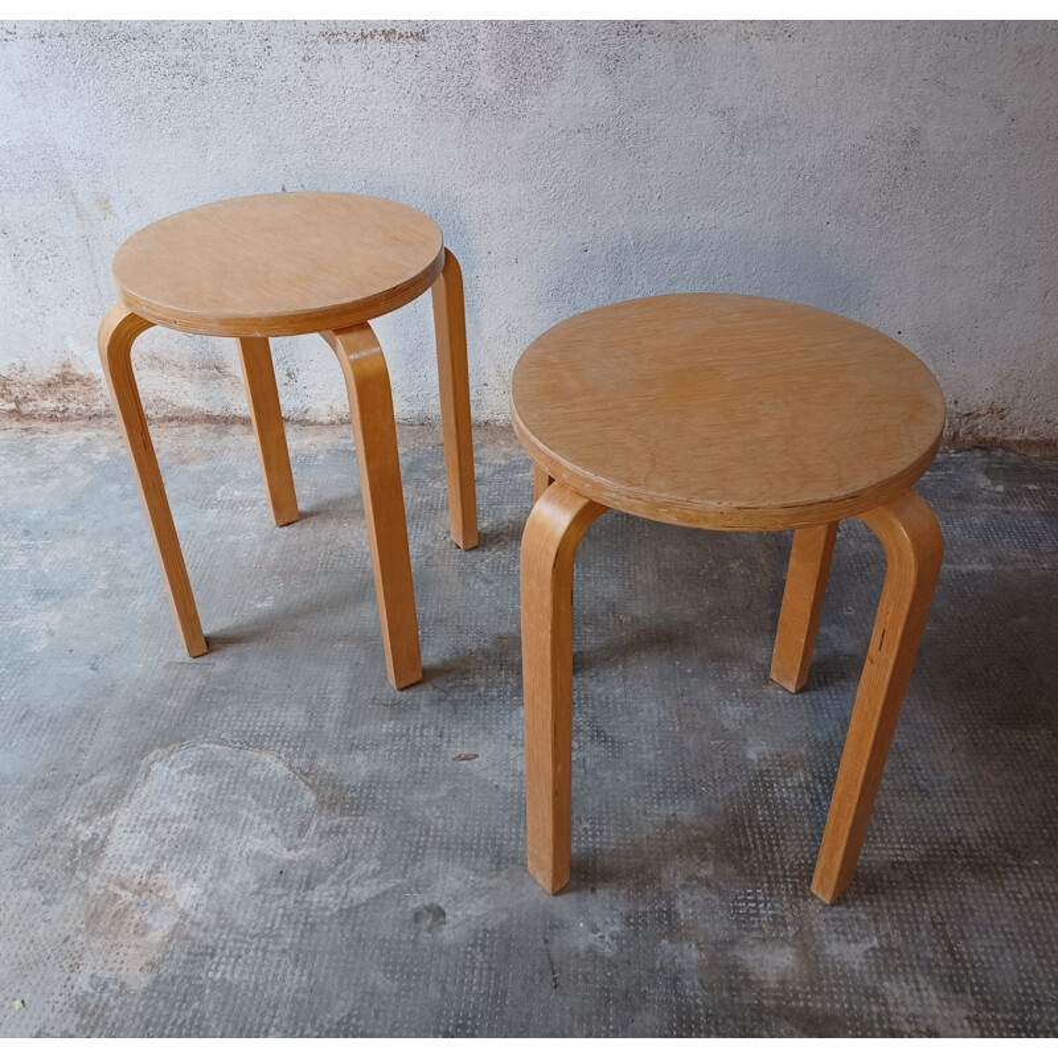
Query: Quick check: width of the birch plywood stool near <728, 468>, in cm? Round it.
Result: 32
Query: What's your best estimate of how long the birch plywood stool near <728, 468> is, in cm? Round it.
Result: 49
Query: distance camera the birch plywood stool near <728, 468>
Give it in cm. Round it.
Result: 111
